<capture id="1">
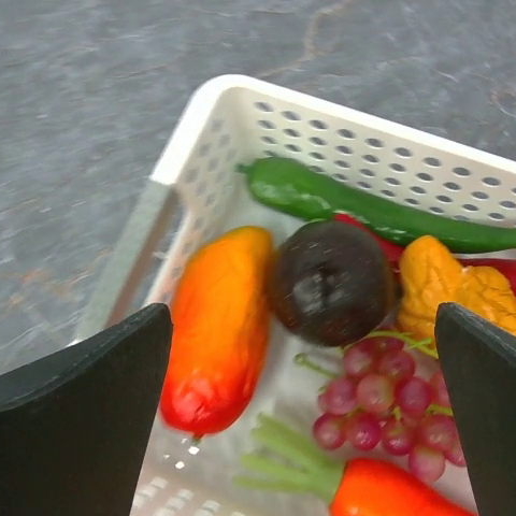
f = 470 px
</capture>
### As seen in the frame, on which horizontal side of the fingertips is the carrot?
right

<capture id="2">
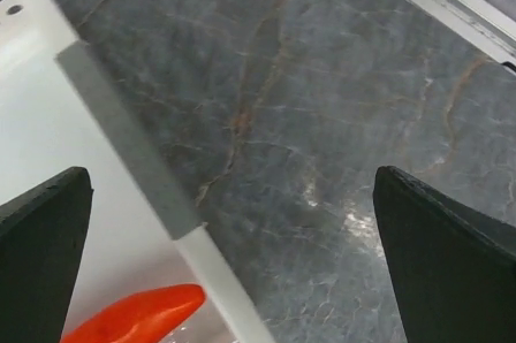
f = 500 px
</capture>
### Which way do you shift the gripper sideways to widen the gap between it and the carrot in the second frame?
right

